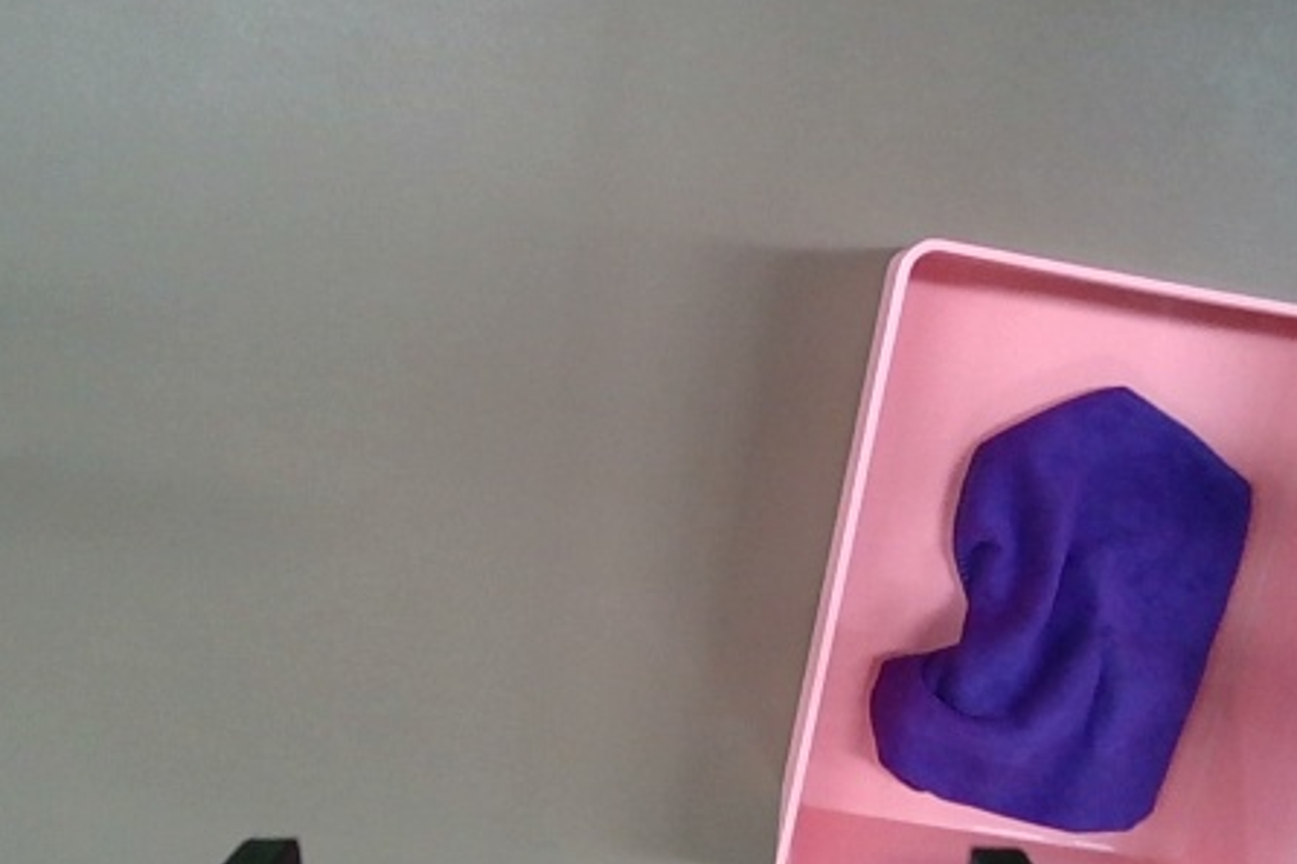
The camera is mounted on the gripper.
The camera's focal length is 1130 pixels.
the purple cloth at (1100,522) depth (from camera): 55.8 centimetres
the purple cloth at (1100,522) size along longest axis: 22.5 centimetres
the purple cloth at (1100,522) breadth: 13.6 centimetres
